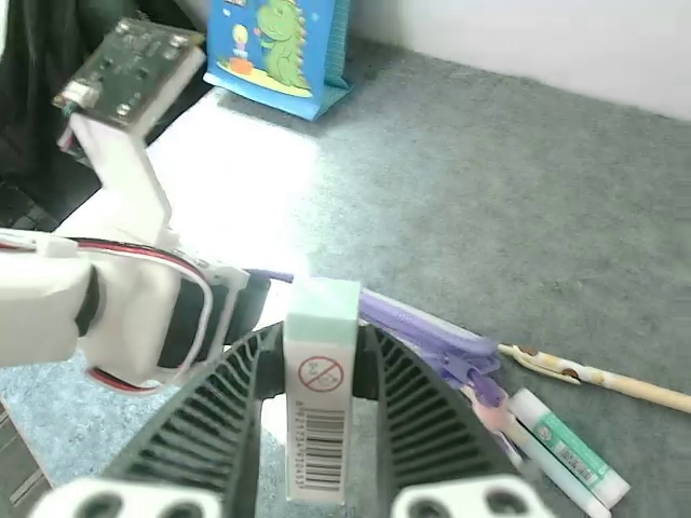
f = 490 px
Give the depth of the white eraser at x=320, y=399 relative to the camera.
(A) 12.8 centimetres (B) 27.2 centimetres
A

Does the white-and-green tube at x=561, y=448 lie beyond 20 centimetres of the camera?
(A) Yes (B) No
A

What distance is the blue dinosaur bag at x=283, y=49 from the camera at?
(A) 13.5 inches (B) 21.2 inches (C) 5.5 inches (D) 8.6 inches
B

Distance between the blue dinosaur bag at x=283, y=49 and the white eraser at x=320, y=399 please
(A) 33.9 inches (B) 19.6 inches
B

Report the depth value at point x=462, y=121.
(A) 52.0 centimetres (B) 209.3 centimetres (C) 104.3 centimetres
A

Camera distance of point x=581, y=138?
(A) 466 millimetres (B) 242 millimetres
A

